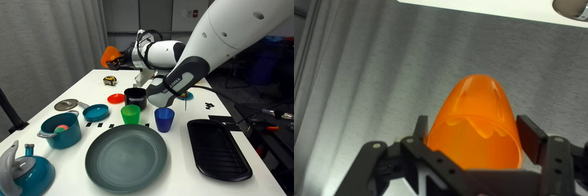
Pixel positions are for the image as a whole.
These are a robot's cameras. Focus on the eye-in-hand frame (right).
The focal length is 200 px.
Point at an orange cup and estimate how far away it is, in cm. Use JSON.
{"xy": [477, 98], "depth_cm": 15.4}
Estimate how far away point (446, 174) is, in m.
0.084
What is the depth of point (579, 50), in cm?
81.4
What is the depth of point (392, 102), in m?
1.316
